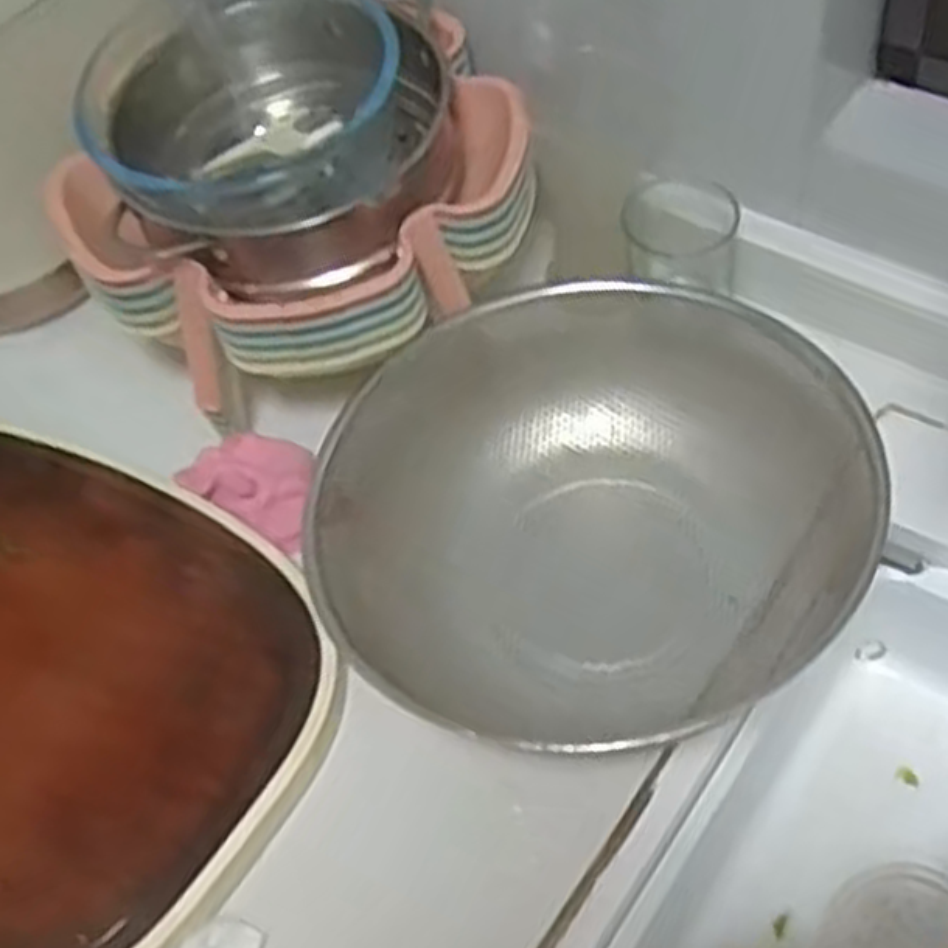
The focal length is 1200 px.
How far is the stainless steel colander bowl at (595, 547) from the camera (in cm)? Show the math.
Edge pixels: (303, 522), (888, 522)
Physical span ≈ 32.2 cm
Apparent span = 888 − 303 = 585 px
Distance = focal length × physical span ÷ apparent span = 1200 × 32.2 ÷ 585 = 66.1 cm
